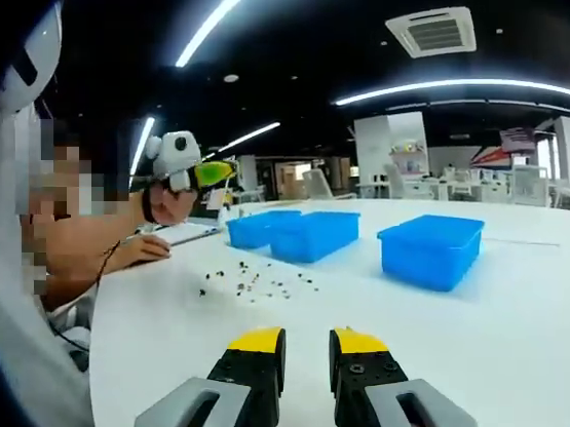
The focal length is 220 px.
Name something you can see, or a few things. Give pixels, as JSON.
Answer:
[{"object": "white table", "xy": [506, 328]}, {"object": "forearm", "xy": [87, 250]}]

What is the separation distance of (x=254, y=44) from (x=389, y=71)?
205.7 cm

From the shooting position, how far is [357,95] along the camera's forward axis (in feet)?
11.41

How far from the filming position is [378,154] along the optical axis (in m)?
4.56

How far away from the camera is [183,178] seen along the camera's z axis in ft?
0.84

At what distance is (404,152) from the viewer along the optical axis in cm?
350.1

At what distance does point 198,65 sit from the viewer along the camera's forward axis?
230.8 centimetres

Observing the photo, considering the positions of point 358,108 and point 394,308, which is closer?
point 394,308

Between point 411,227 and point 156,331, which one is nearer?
point 156,331

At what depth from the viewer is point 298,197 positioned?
15.768 ft

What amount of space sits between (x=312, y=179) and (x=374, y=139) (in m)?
3.04

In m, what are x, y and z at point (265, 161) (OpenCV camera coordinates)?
(-0.452, -1.174, 4.804)

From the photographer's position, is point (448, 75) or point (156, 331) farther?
point (448, 75)

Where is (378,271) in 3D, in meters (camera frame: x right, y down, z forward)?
(0.129, 0.080, 0.274)

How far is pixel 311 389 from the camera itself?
109mm

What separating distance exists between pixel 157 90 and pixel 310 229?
371.1 cm

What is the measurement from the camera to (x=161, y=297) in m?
0.27

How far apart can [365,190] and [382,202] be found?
3.82m
